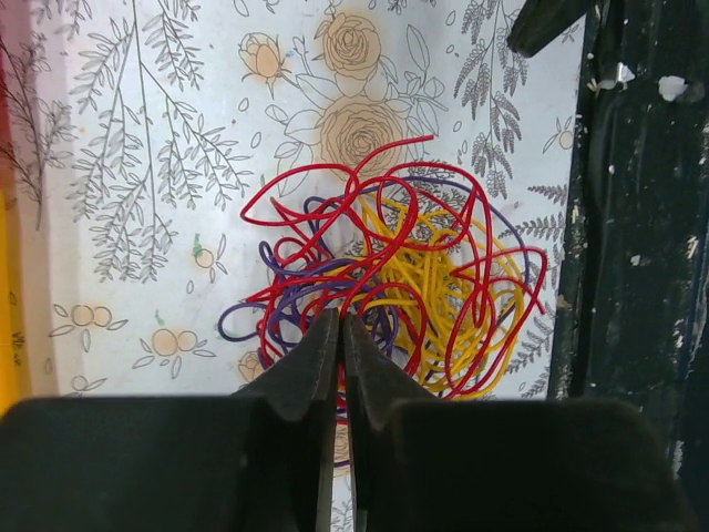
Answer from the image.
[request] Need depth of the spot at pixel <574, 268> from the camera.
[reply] 0.236 meters
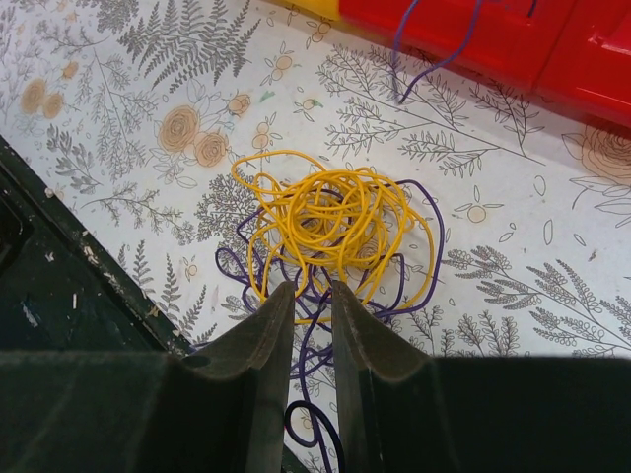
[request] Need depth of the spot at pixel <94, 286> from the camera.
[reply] 0.314 meters
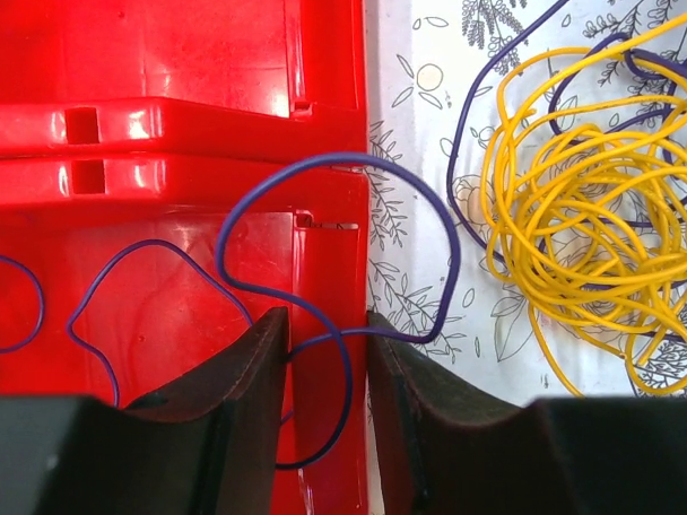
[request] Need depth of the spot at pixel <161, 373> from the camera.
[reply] 0.171 meters
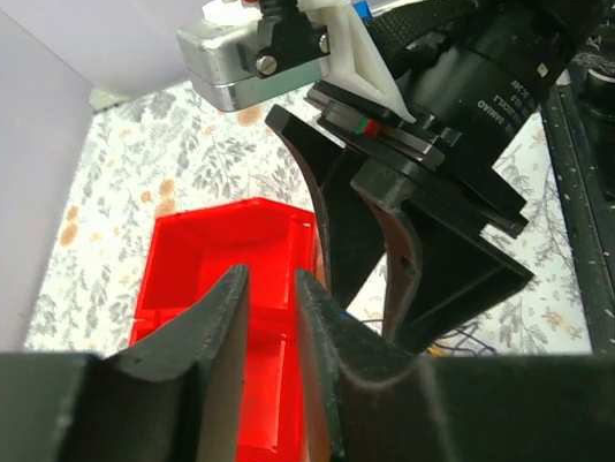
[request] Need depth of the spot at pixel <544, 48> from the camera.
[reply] 0.174 meters
